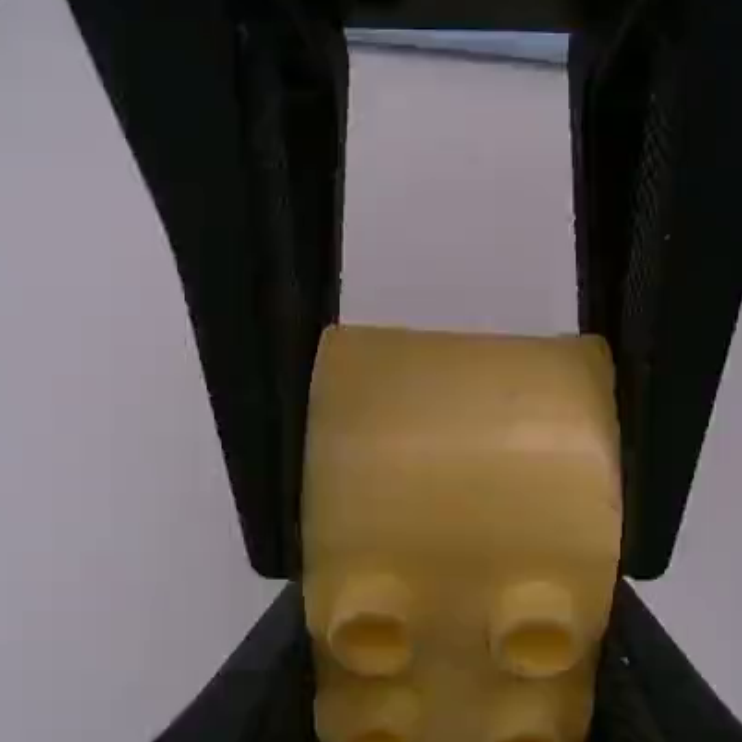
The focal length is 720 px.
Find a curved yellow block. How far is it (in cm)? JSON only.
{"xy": [464, 477], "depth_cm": 6.8}
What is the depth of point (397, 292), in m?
0.389
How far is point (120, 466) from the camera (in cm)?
33.8
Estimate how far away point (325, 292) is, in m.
0.094
